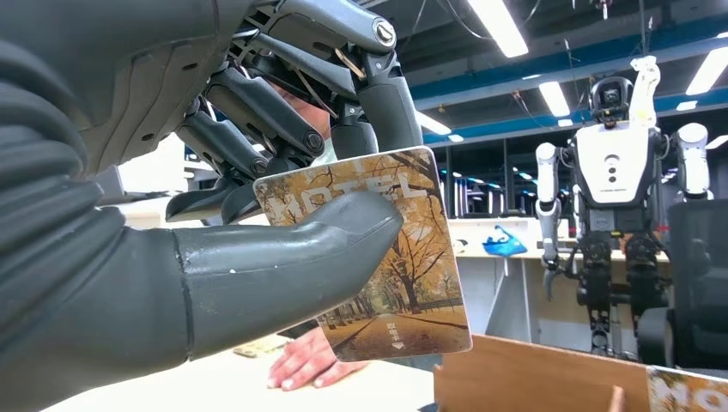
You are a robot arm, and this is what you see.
Comparing the spot at pixel [567, 371] and the spot at pixel [317, 372], the smaller distance from the camera belongs to the spot at pixel [567, 371].
In this image, the depth of the spot at pixel [524, 361] is roughly 17.2 centimeters.
The 3D distance between the spot at pixel [524, 361] and the spot at pixel [317, 372] comes to 33.9 centimeters.
